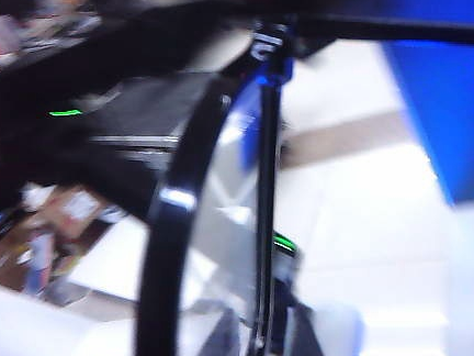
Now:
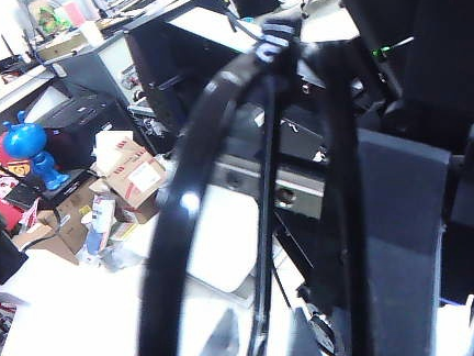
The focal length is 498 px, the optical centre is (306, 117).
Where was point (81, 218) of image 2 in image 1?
[19, 256]
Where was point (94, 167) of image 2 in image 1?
[26, 204]
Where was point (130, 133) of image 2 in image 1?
hidden
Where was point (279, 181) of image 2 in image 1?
moved
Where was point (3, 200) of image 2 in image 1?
out of view
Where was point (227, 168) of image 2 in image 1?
moved
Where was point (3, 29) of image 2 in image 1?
out of view
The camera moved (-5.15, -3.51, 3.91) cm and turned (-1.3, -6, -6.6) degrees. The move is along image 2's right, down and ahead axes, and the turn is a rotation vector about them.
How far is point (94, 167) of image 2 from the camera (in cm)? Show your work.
In image 1: (26, 204)
Lens distortion: small
With the camera's turn undone = (26, 204) rotated by (1.3, 6, 6.6) degrees = (85, 160)
Disparity in x = 85 - 94 = -9 px, too small to triangulate
Estimated depth ~ 225.1 cm
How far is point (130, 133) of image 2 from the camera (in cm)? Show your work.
In image 1: hidden, so can't triangulate
Estimated depth ~ 235.3 cm
